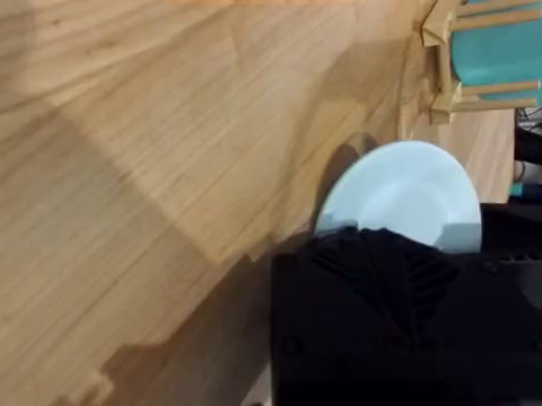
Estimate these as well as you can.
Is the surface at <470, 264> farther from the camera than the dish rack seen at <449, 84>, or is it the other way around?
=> The dish rack seen at <449, 84>.
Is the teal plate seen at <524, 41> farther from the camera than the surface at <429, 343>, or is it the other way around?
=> The teal plate seen at <524, 41>.
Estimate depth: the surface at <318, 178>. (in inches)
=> About 7.3 in.
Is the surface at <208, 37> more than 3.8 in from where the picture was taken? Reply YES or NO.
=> YES.
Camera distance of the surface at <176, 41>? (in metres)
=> About 0.121 m.
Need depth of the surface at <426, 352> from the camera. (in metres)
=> About 0.113 m.
